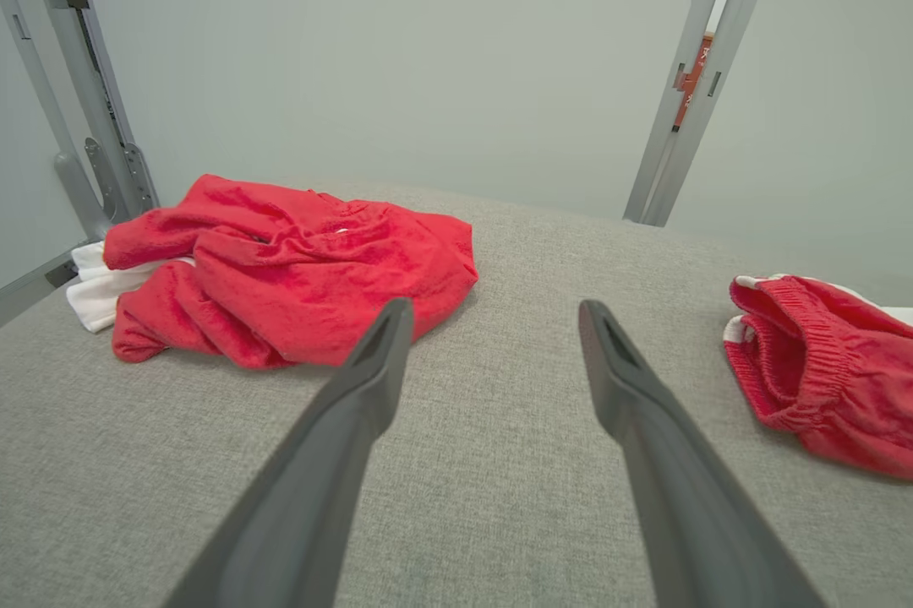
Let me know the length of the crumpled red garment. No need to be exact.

Approx. 27 centimetres

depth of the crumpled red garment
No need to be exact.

Approx. 22 centimetres

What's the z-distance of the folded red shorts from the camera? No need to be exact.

Approx. 19 centimetres

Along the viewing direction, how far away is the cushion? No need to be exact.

Approx. 19 centimetres

